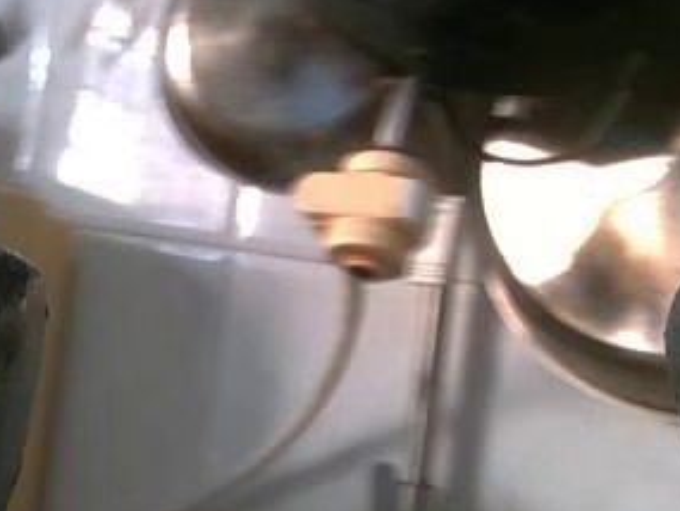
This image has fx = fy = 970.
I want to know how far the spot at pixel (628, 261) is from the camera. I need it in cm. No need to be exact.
Close to 52 cm.
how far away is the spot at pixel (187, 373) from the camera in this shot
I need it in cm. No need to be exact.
Depth: 68 cm.
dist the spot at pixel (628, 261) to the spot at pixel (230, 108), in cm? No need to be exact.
Looks like 24 cm.
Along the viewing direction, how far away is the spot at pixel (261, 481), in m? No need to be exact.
0.66 m from the camera.
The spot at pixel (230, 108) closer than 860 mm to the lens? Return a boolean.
True
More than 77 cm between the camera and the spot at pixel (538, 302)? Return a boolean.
False
